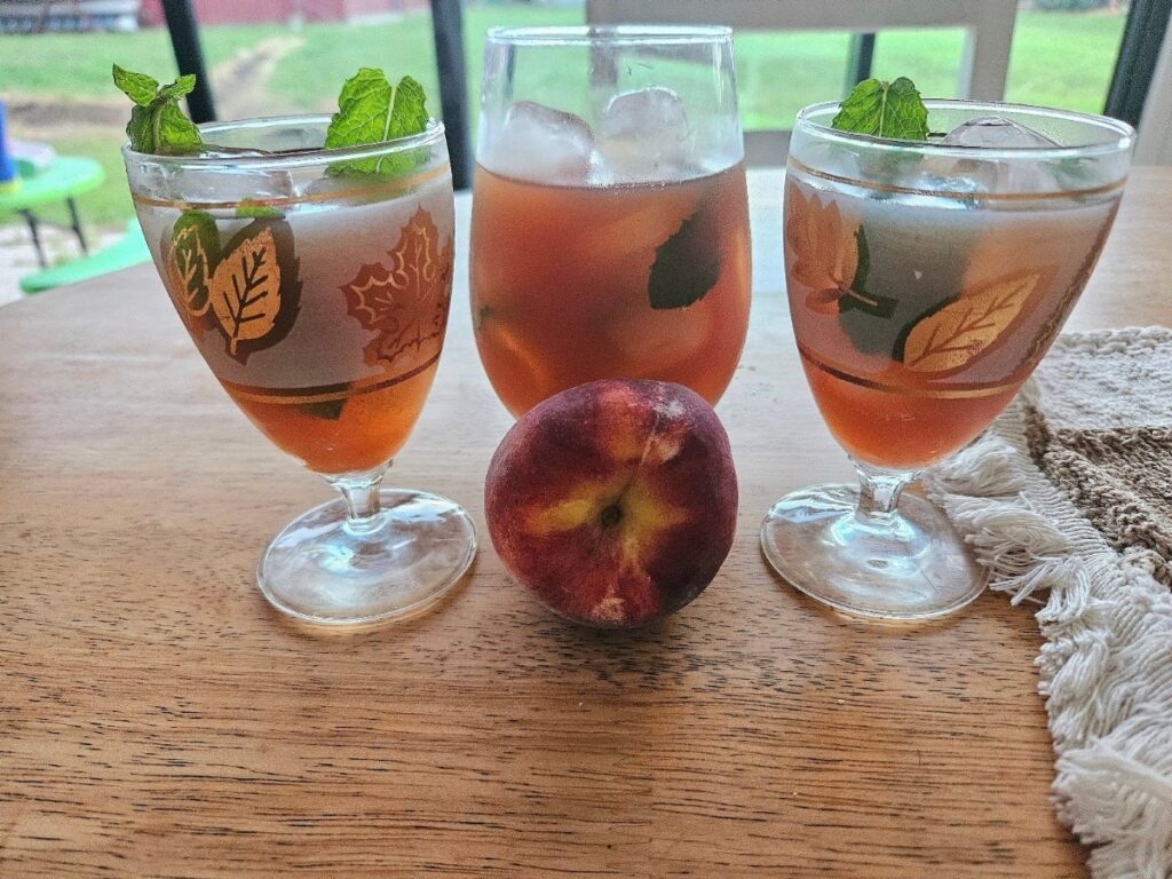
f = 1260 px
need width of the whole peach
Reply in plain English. To grasp the whole peach, the gripper must open about 6.7 cm.
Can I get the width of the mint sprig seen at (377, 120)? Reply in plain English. The estimated width of the mint sprig seen at (377, 120) is 2.7 cm.
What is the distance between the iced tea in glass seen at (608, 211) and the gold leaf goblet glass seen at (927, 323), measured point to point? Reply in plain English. Measured point to point, the iced tea in glass seen at (608, 211) and the gold leaf goblet glass seen at (927, 323) are 9.3 cm apart.
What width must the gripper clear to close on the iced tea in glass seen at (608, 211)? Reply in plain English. The iced tea in glass seen at (608, 211) is roughly 7.8 cm across.
